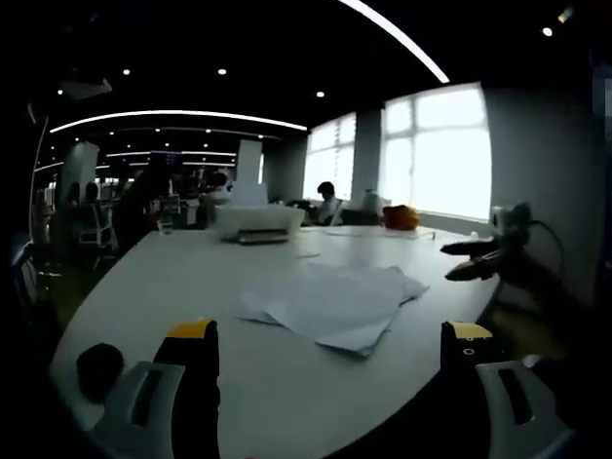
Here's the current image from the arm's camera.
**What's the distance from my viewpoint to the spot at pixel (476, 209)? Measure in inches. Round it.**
68 inches

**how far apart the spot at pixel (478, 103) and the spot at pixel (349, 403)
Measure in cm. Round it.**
292 centimetres

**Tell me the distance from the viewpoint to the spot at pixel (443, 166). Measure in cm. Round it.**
204 centimetres

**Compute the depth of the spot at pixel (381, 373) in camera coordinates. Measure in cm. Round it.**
21 centimetres

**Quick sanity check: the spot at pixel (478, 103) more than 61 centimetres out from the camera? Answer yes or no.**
yes

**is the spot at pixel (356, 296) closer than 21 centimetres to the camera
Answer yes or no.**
no

